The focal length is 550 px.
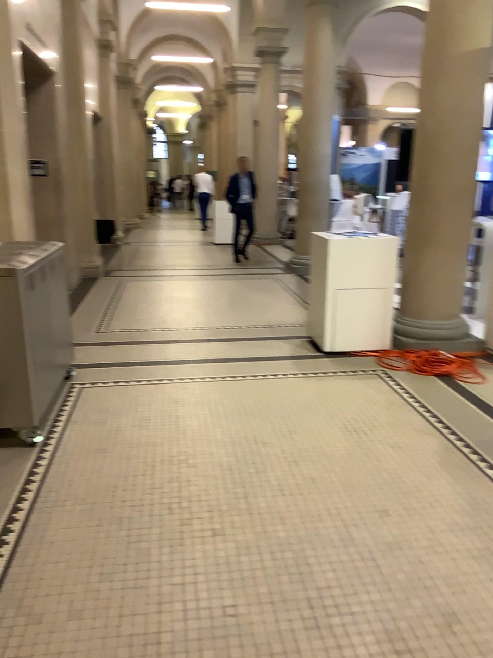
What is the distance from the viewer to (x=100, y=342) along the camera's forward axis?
190 inches

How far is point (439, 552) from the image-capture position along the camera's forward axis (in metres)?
2.20

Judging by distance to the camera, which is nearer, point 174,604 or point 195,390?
point 174,604

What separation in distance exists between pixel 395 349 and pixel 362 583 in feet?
9.72

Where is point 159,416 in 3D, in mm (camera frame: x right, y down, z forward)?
(-544, 597, 3443)

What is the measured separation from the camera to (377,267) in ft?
15.1

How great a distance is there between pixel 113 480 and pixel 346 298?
263 centimetres

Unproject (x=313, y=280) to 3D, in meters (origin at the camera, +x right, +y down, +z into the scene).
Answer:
(0.61, -0.37, 4.89)

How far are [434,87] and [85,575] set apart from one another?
4.19 metres

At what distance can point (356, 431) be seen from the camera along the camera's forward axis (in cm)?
325

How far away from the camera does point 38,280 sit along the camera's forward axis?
134 inches

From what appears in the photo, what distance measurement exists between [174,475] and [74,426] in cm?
87

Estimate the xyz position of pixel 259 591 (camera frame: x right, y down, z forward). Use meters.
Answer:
(0.05, 0.98, 1.99)

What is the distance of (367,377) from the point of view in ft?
13.6

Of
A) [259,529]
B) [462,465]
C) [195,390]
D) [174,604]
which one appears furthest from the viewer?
[195,390]

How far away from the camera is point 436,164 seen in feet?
14.5

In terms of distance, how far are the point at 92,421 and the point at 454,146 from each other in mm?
3452

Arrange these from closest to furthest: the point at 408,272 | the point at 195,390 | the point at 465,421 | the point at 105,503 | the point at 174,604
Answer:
the point at 174,604, the point at 105,503, the point at 465,421, the point at 195,390, the point at 408,272

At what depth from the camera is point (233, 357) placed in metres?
4.59

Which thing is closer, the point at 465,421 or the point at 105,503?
the point at 105,503

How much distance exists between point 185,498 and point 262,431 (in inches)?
31.9

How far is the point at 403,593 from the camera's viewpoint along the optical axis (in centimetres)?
198
